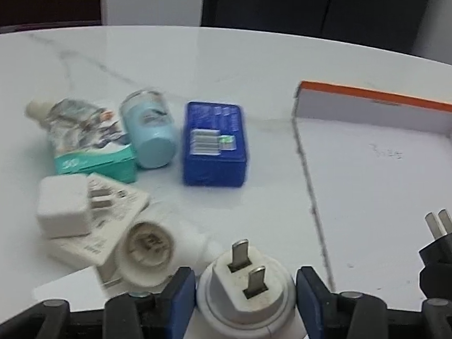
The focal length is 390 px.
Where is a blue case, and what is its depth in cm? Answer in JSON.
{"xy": [214, 129], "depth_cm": 36.7}
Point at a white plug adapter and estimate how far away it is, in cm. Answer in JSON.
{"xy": [246, 325], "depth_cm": 13.5}
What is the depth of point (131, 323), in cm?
8.7
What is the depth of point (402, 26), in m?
1.38
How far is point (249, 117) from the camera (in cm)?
44.2
